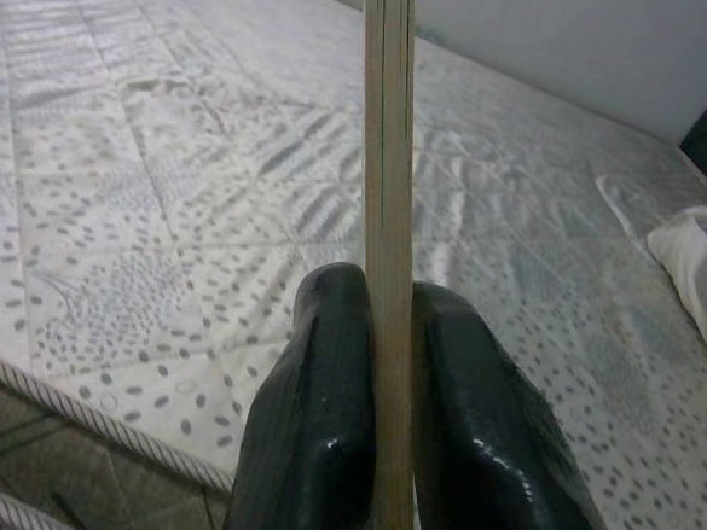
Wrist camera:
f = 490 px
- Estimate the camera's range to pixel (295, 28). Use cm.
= 100.0
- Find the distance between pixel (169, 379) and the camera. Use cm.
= 28.9
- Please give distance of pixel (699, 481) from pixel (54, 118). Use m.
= 0.632
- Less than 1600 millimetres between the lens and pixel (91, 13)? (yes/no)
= Yes
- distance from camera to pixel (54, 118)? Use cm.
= 46.2
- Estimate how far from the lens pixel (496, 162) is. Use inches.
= 30.6
